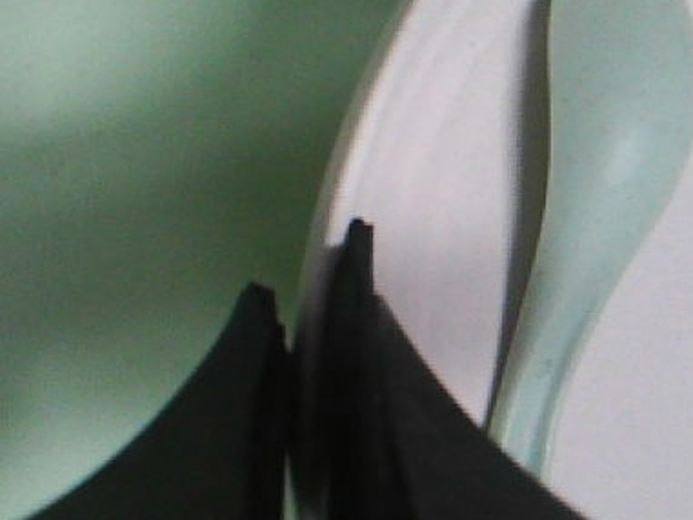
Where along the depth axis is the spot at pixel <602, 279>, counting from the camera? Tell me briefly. The spot at pixel <602, 279> has a depth from the camera of 17.8 cm.
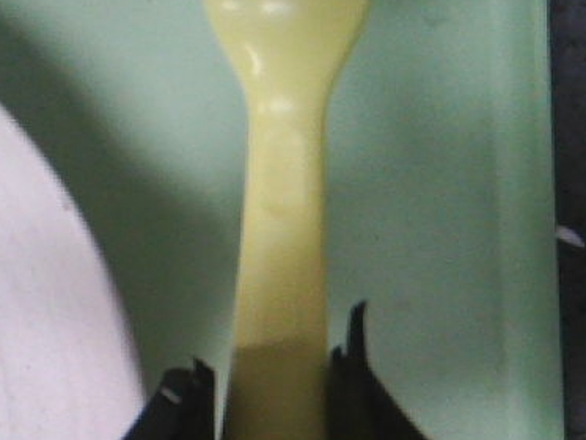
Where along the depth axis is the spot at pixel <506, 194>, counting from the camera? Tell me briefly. The spot at pixel <506, 194> has a depth from the camera of 18.1 cm.
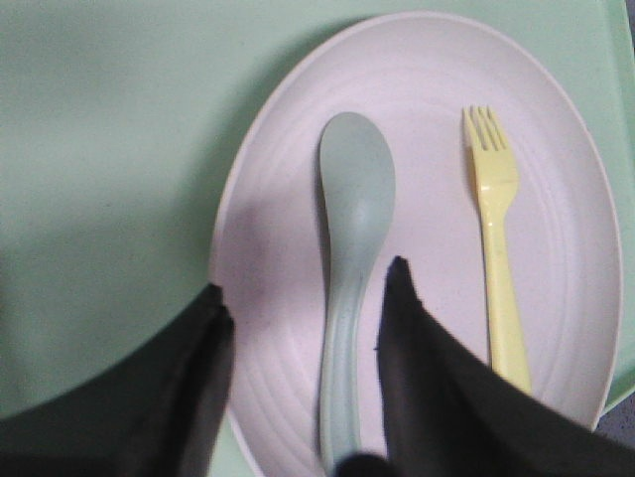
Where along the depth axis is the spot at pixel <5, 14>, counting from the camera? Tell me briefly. The spot at pixel <5, 14> has a depth from the camera of 15.2 cm.
